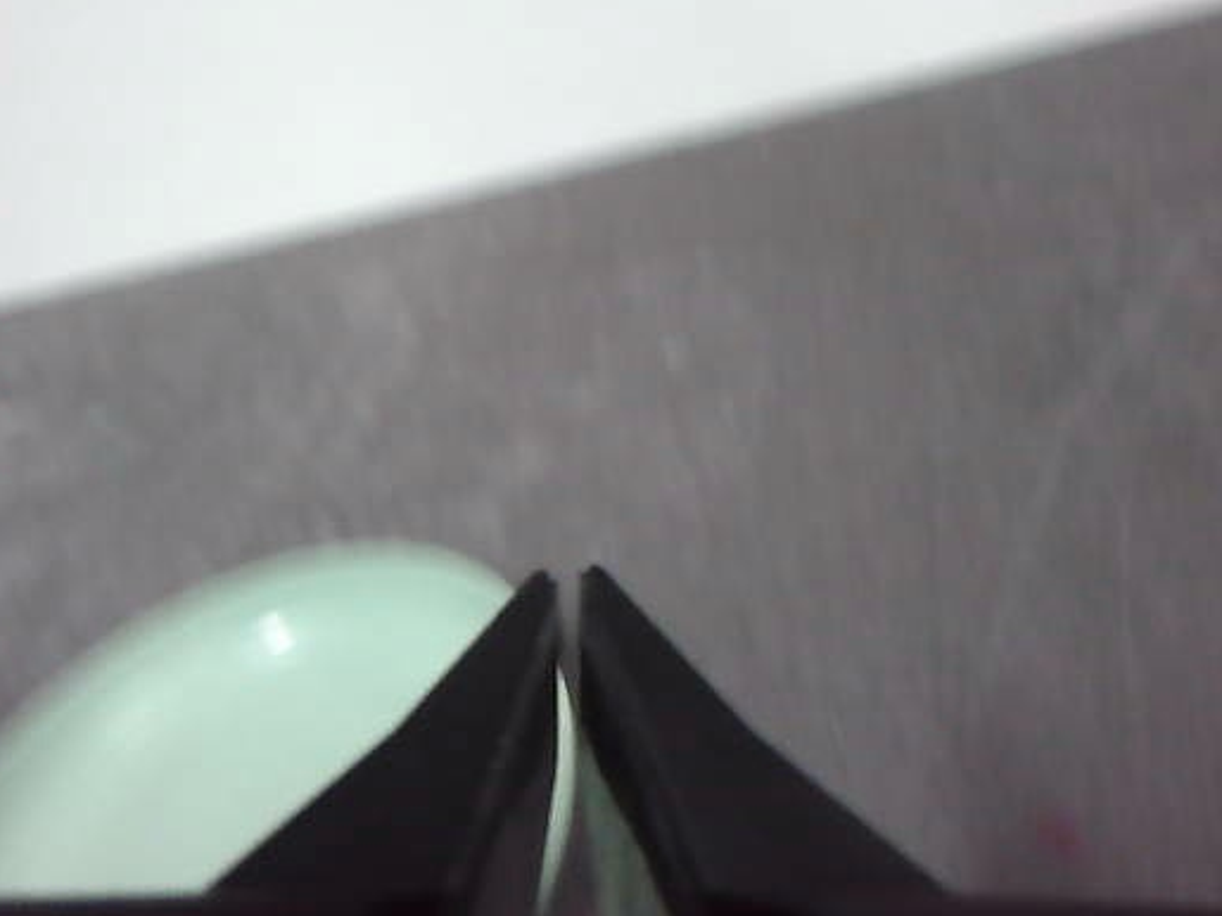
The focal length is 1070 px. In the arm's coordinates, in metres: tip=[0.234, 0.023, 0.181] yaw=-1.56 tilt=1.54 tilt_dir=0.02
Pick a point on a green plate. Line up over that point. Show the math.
Green plate: at (214, 734)
Going straight down, the gripper lands: below the image
Error right in the image ≈ -0.167 m
Error up in the image ≈ 0.174 m
Image right, in the arm's axes = (cos(yaw), sin(yaw)) = (cos(-1.56), sin(-1.56)) = (0.011, -1.000)
Image up, in the arm's axes = (-sin(yaw), cos(yaw)) = (1.000, 0.011)
Move = error right × image right + error up × image up = -0.167 × (0.011, -1.000) + 0.174 × (1.000, 0.011) = (0.172, 0.169) m
New position = tip + move = (0.234, 0.023) + (0.172, 0.169) = (0.406, 0.192) m
Length of the move = √(0.172² + 0.169²) = 0.241 m
Already lined up (within 0.02 m)? 0.241 ≥ 0.02, so no
